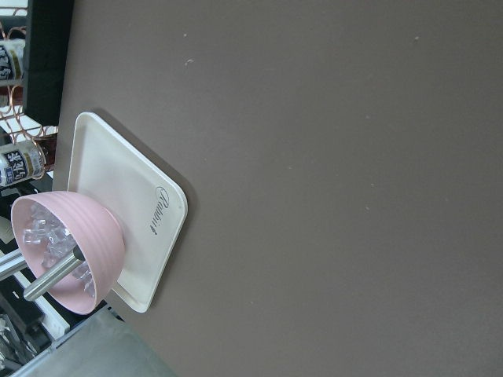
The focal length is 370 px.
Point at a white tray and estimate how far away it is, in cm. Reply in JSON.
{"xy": [108, 170], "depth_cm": 54.3}
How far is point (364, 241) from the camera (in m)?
0.366
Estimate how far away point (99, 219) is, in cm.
53.0
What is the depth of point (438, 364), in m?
0.374
